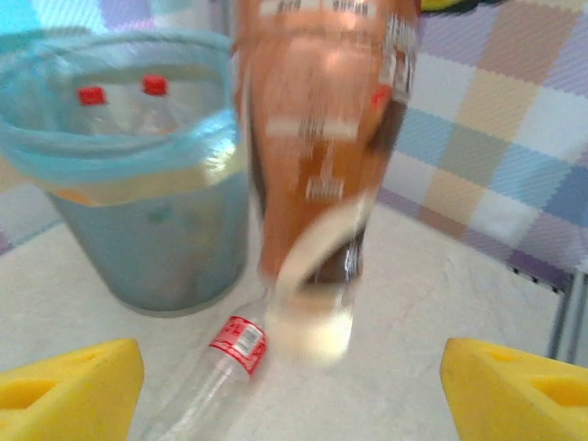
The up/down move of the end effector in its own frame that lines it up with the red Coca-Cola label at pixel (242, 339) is 22.1 centimetres down.
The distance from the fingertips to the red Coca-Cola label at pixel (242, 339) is 32.7 centimetres.
